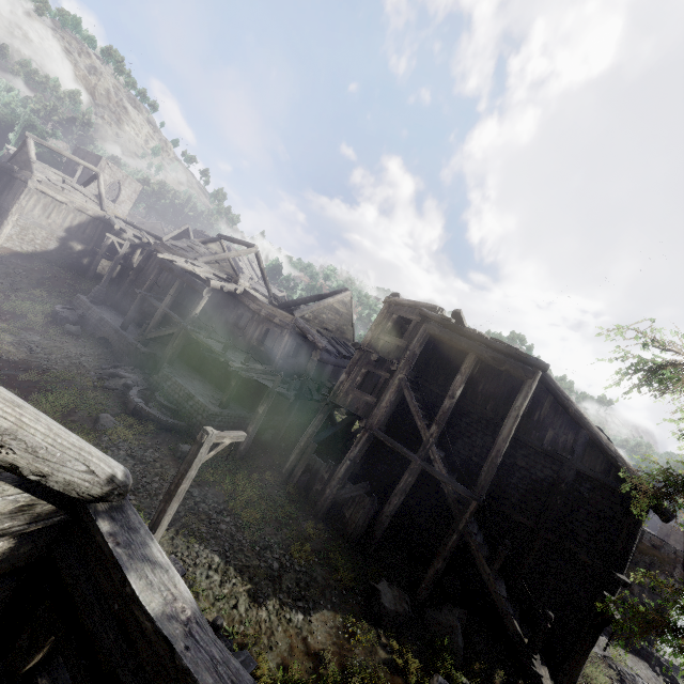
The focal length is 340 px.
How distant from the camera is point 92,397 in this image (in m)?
15.3

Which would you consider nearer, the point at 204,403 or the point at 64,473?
the point at 64,473

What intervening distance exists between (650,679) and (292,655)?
1986cm

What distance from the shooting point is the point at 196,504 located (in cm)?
1201

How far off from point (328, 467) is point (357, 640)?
5909mm

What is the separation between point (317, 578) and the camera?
11344 mm

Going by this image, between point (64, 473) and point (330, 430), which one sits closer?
point (64, 473)

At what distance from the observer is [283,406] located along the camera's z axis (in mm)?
20891

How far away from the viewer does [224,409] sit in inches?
639

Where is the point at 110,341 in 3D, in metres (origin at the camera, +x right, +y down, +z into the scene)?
(-13.54, -0.03, 20.02)

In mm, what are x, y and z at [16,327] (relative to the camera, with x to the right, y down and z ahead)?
(-17292, -767, 18172)

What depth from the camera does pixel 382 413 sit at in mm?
14398

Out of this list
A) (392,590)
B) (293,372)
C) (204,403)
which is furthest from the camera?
(293,372)

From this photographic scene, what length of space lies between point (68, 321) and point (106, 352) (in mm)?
4006

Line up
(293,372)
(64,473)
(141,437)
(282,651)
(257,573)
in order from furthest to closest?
1. (293,372)
2. (141,437)
3. (257,573)
4. (282,651)
5. (64,473)

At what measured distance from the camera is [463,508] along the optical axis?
12.4 m

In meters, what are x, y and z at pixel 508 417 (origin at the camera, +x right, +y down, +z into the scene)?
(6.21, 2.82, 12.79)

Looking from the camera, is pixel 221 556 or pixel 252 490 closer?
pixel 221 556

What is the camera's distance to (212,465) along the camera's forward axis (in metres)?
14.2

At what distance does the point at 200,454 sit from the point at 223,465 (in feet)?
23.7

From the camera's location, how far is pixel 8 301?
67.4 feet

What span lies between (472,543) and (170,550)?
32.6ft

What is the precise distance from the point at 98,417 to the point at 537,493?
1780 centimetres
